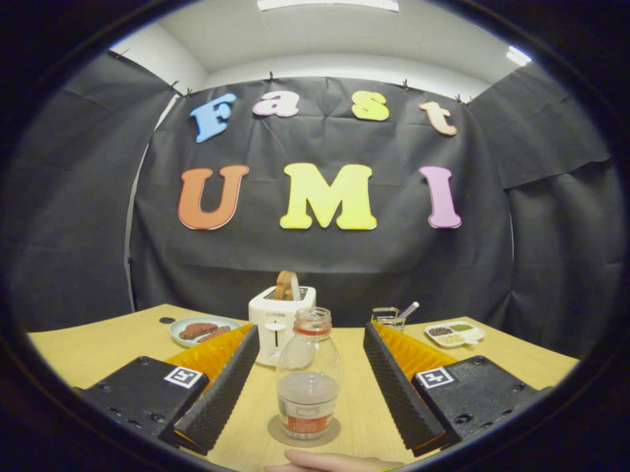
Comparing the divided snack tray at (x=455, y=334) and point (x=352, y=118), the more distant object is point (x=352, y=118).
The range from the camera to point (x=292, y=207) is 736 millimeters.
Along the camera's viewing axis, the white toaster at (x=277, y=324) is 343 millimeters out.
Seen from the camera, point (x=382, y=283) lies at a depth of 677 millimeters.
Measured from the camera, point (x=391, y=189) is 738 millimeters away.
